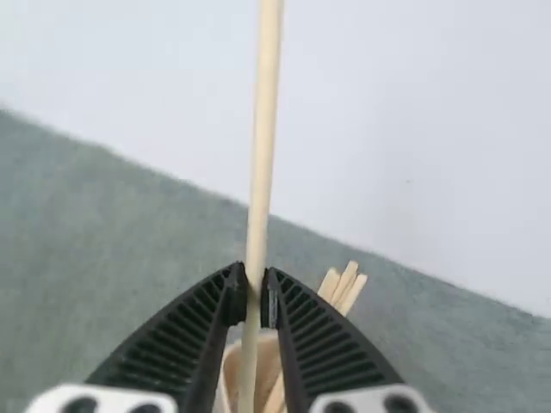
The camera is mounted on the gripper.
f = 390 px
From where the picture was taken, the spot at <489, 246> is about 18.8 inches away.
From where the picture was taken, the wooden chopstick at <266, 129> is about 4.5 inches away.
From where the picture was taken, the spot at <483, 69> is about 14.0 inches away.
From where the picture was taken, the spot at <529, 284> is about 19.6 inches away.
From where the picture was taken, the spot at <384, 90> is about 15.4 inches away.
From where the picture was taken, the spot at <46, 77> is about 19.5 inches away.
